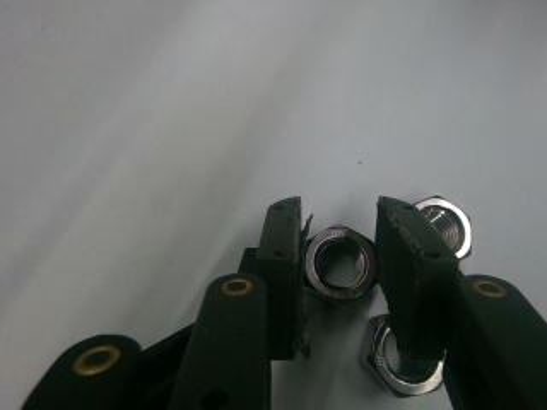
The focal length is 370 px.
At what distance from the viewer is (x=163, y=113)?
0.13 m

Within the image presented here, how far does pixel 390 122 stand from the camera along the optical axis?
0.435ft

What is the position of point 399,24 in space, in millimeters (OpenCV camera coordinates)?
(52, -74, 148)

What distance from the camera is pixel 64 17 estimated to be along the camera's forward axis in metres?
0.15

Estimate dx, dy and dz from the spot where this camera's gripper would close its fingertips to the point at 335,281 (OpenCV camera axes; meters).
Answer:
(-0.004, 0.012, -0.017)

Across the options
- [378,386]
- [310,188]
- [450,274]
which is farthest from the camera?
[310,188]

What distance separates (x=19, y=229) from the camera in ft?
0.39

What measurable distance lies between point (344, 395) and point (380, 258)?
43mm

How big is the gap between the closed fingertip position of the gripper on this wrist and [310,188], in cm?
1.9

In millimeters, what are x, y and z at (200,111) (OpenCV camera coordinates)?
(-25, -33, 134)

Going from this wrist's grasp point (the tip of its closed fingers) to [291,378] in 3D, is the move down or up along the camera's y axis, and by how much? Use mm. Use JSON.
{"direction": "down", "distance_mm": 42}

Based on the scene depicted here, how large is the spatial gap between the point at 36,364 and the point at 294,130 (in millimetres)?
104

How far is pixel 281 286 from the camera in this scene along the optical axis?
0.244 ft

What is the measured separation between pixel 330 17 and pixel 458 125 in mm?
67

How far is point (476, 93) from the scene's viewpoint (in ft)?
0.45

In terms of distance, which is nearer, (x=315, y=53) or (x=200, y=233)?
(x=200, y=233)

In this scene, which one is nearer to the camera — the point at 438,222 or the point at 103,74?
the point at 438,222

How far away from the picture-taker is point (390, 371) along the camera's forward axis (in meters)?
0.08

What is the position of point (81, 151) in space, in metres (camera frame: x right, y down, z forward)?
(-0.063, -0.018, 0.129)

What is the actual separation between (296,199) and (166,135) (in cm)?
5.1

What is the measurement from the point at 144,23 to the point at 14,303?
0.351 ft

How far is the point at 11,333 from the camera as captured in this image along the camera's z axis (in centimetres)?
11.0

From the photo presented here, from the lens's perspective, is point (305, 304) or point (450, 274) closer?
point (450, 274)

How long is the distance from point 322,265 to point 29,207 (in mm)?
94

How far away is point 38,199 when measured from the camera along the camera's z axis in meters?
0.12

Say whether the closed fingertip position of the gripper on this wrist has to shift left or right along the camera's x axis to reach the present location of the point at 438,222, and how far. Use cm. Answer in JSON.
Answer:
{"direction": "right", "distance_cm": 2.8}

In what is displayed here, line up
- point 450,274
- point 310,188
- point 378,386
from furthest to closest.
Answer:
point 310,188 → point 378,386 → point 450,274
